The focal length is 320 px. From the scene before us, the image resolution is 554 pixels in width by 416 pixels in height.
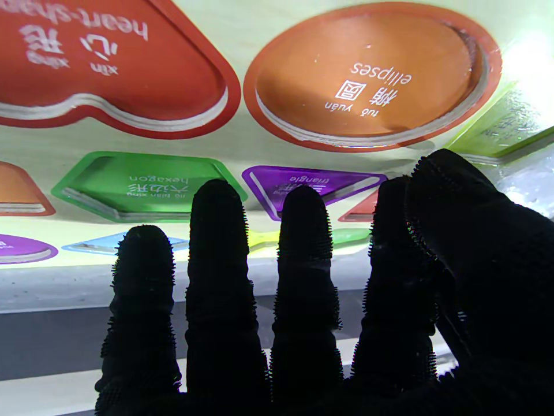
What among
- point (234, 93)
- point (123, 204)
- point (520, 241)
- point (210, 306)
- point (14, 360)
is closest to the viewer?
point (520, 241)

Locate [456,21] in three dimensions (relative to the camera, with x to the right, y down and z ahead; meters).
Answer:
(0.036, -0.038, 0.061)

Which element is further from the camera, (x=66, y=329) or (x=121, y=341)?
(x=66, y=329)

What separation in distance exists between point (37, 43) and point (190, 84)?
0.028m

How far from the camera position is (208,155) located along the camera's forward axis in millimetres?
101

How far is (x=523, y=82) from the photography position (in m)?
0.078

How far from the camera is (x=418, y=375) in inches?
3.73

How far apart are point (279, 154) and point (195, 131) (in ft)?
0.087

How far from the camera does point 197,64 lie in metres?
0.069

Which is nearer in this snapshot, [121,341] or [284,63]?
[284,63]

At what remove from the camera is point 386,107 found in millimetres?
84

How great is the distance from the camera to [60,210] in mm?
127

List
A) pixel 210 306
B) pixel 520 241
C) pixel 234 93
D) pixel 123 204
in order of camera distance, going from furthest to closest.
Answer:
pixel 123 204, pixel 210 306, pixel 234 93, pixel 520 241

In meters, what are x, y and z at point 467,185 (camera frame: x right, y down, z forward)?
(0.045, -0.005, 0.071)

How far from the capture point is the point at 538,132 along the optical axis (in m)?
0.103

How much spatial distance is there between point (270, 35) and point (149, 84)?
0.030m

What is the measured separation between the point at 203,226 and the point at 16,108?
2.20 inches

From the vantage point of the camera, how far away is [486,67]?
0.073 m

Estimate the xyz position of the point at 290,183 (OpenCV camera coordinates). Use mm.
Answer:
(6, -9, 121)

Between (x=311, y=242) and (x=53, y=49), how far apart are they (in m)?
0.084

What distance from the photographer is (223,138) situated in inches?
3.69

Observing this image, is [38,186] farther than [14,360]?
No

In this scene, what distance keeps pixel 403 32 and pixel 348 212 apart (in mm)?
103
